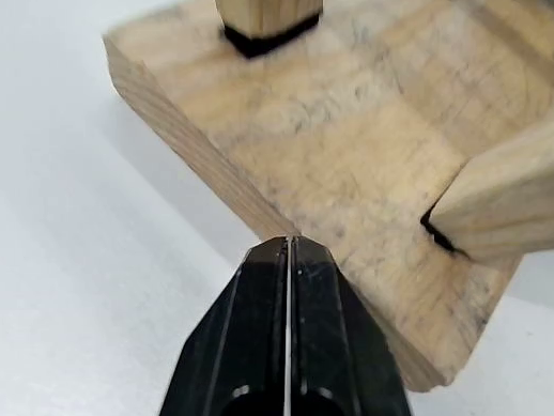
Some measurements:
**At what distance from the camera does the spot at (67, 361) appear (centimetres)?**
9.8 centimetres

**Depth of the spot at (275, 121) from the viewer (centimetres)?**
11.4 centimetres

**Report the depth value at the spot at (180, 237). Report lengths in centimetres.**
12.0 centimetres

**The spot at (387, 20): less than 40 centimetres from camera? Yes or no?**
yes

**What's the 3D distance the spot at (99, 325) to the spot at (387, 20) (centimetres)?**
17.2 centimetres

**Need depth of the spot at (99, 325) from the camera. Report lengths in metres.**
0.104 metres

